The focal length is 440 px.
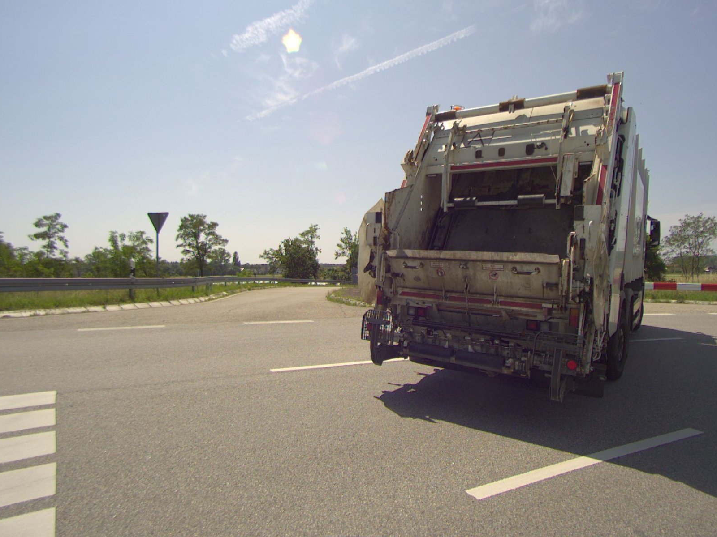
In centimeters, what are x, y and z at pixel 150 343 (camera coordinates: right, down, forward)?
(-337, 117, 713)

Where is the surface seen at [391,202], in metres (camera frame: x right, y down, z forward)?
(0.41, -0.79, 5.49)

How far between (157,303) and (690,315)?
16.0 metres

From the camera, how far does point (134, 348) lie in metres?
6.66

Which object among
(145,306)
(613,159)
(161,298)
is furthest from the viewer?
(161,298)

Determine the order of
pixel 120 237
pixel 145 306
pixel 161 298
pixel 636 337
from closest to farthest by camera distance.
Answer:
pixel 636 337
pixel 145 306
pixel 161 298
pixel 120 237

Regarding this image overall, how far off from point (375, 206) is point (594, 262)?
2376 mm

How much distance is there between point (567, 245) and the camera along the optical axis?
12.4 feet

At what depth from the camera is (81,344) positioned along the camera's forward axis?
22.5 feet

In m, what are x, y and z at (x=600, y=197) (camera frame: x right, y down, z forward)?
(2.55, -0.72, 4.67)

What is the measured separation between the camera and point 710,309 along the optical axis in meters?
14.5

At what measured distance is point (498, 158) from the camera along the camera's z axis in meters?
5.20

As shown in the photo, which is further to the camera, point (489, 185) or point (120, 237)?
point (120, 237)

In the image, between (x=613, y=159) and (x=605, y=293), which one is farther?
(x=613, y=159)

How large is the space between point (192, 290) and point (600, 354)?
47.5ft

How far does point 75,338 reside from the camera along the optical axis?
711 cm

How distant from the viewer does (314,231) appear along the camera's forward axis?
6601 centimetres

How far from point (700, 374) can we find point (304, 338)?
19.6ft

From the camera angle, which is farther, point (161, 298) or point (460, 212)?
point (161, 298)

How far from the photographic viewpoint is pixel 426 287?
4.77 m

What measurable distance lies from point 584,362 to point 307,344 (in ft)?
14.3

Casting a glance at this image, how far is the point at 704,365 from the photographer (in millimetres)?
6713

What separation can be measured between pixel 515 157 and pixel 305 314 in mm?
7078
